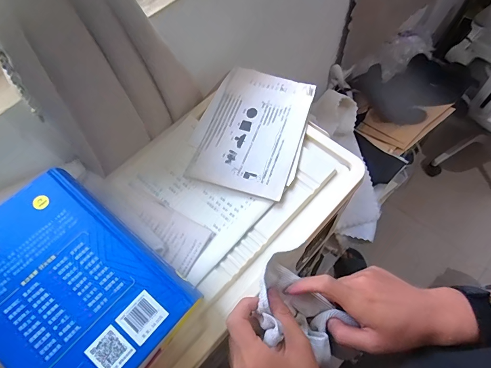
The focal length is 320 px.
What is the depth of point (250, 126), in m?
0.477
